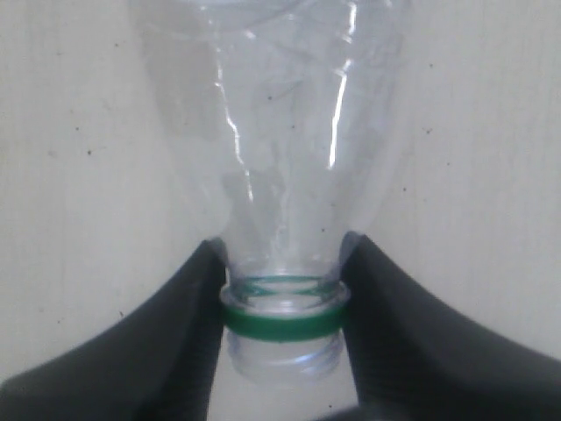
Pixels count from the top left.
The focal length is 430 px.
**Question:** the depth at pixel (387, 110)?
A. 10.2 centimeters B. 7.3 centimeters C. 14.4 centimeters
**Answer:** C.

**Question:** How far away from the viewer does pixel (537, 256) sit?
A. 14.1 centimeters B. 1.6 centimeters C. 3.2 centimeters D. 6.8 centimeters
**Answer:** A.

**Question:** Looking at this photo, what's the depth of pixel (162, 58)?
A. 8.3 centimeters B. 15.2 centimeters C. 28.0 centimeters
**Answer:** B.

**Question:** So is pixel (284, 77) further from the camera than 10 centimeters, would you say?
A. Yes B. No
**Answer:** A.

